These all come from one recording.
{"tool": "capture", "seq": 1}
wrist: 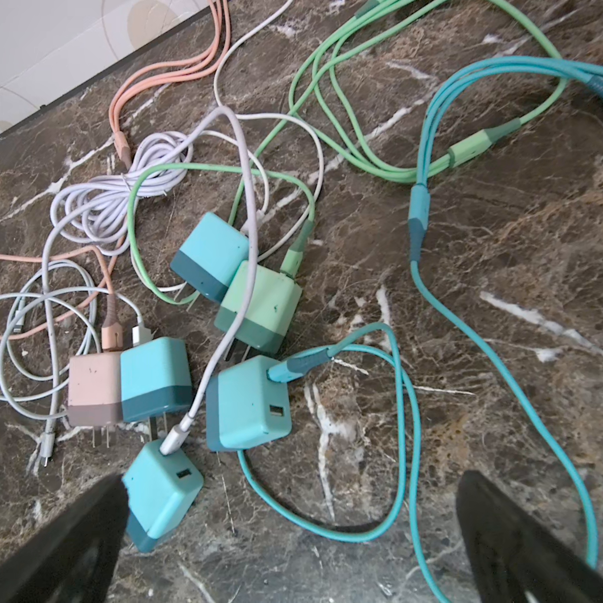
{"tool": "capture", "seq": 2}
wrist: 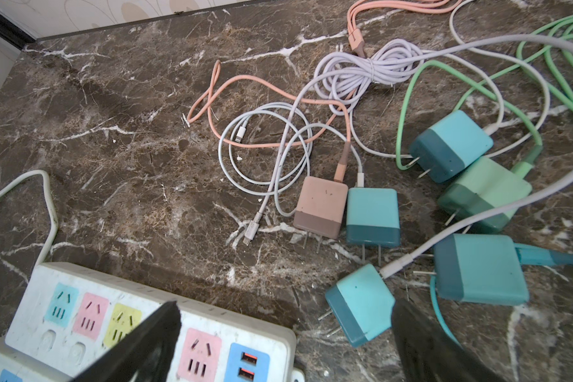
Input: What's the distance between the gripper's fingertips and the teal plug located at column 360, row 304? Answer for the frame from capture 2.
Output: 9.4 cm.
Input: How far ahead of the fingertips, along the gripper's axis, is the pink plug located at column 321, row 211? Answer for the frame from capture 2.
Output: 9.8 cm.
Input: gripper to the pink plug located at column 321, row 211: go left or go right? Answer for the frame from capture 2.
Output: Right.
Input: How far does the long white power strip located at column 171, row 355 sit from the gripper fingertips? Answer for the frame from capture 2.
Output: 4.8 cm.
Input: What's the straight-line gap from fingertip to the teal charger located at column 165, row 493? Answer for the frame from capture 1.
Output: 13.8 cm.
